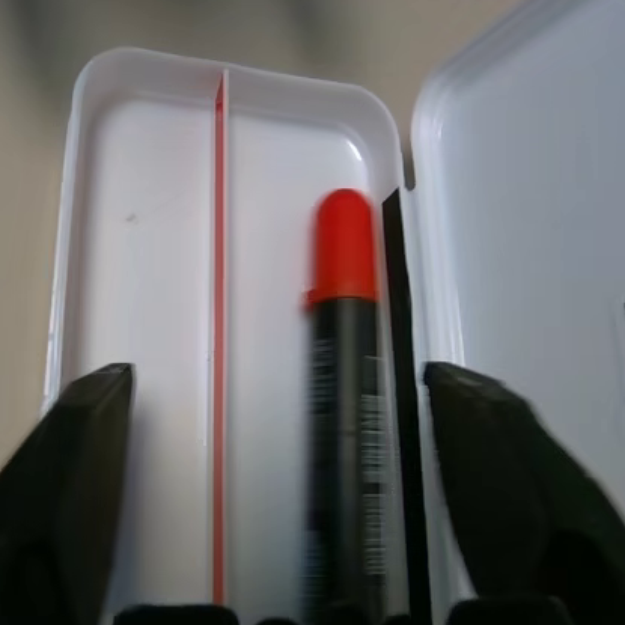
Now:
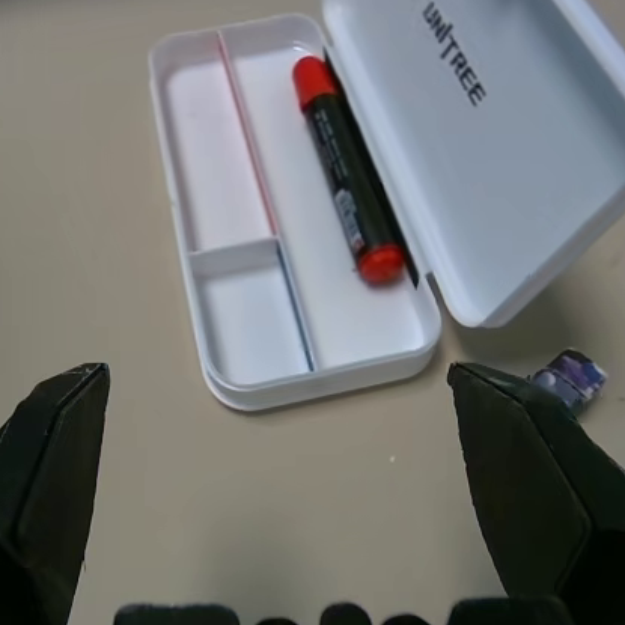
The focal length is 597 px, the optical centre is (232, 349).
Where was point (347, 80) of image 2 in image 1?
[419, 278]
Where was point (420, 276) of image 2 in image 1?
out of view
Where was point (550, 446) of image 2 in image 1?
on the gripper
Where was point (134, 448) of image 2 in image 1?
out of view
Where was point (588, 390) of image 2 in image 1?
out of view
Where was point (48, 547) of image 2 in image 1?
on the gripper
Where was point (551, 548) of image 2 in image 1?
on the gripper
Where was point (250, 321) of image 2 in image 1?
out of view
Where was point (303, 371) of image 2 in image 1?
out of view
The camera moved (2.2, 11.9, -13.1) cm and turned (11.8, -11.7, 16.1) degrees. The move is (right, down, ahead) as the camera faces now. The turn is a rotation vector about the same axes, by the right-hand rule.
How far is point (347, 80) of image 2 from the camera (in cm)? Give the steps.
In image 1: (419, 278)
Lens distortion: small
Without the rotation = (419, 278) rotated by (-11.8, 11.7, -16.1) degrees = (547, 329)
Disparity in y = 329 - 80 = 249 px
Pixels from centre = 329 - 349 = -20 px
Depth = (focal length * move down - pixels from centre * move ahead) / disparity = (597 * 11.9 - (-20) * (-13.1)) / 249 = (7104.3 - 262) / 249 = 6842.3 / 249 = 27.5 cm
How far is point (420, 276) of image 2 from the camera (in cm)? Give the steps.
In image 1: out of view, so can't triangulate
Depth by eye ≈ 22.1 cm
